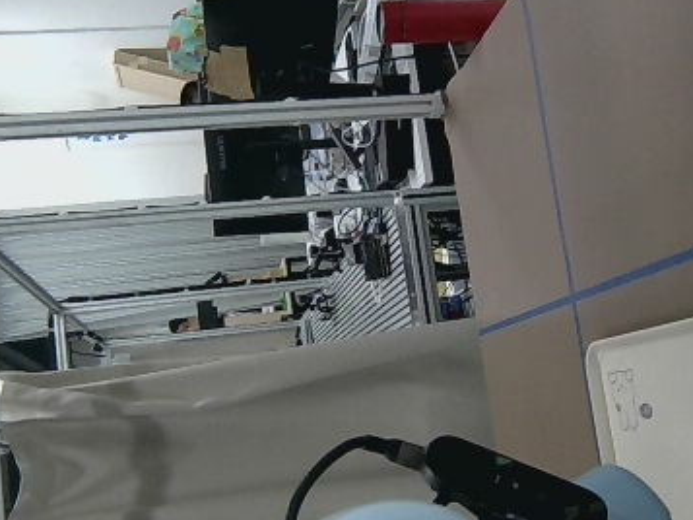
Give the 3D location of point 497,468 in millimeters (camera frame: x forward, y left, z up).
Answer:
(459, -79, -109)

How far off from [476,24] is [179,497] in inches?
45.71

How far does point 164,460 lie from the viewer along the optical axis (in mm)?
1915

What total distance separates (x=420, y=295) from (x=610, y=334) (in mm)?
1130

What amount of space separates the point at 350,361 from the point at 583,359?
96.3 centimetres

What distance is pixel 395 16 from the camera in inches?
52.24

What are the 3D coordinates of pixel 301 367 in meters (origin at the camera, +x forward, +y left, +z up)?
(1.939, 0.095, -0.232)

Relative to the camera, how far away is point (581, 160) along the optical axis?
38.78 inches

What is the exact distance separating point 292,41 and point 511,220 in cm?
121.0

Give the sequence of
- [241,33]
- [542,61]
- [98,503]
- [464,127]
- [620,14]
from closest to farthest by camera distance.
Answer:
1. [620,14]
2. [542,61]
3. [464,127]
4. [98,503]
5. [241,33]

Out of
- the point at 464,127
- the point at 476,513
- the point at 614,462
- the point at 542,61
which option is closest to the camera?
the point at 476,513

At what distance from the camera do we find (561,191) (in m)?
1.043

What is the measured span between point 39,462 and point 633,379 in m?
1.382

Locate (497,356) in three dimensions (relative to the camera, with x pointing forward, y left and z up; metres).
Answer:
(1.346, -0.230, -0.146)

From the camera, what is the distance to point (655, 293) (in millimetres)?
842

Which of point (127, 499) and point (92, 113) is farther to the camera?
point (127, 499)

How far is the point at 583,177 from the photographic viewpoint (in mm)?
984

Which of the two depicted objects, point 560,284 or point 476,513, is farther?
point 560,284

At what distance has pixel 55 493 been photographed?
1.887m

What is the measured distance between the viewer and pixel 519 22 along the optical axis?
1.125 meters

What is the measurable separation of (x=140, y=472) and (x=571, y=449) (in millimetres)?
1105

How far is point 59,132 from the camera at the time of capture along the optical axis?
141.7 centimetres

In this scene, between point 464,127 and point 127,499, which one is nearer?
point 464,127
